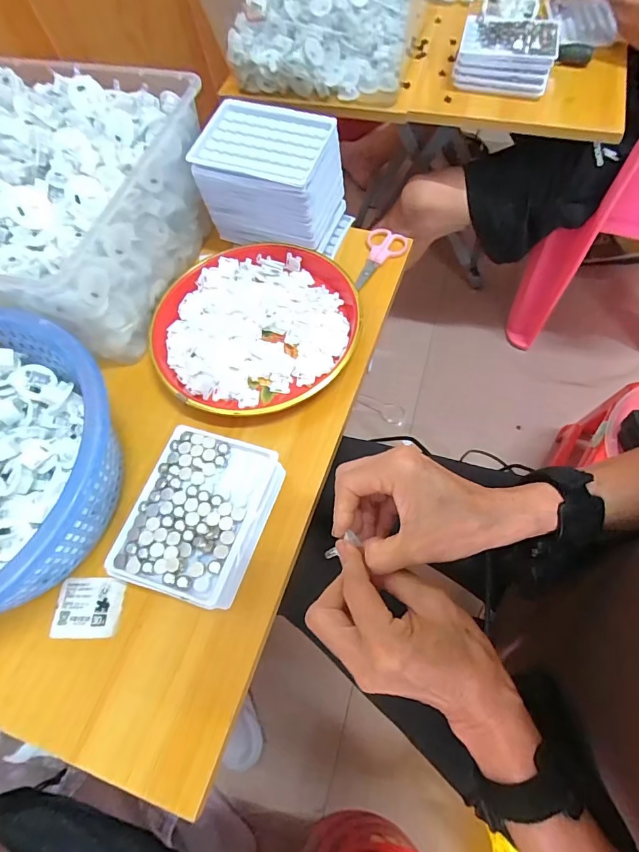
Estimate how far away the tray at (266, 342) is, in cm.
47.3
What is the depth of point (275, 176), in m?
0.439
